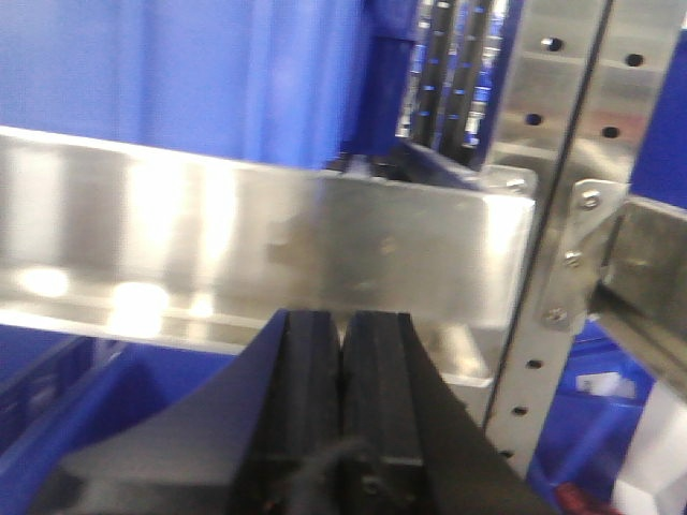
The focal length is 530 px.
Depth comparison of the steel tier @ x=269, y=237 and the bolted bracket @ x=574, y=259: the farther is the bolted bracket.
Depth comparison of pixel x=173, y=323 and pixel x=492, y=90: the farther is pixel x=492, y=90.
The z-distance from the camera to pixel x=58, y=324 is 27.2 centimeters.
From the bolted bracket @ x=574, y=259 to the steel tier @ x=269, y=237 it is 25.3 centimeters.
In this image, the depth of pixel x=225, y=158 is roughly 27.8 centimeters.
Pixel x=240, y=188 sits 25.7 centimeters from the camera.
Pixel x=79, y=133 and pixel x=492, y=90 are 25.9 centimeters apart.
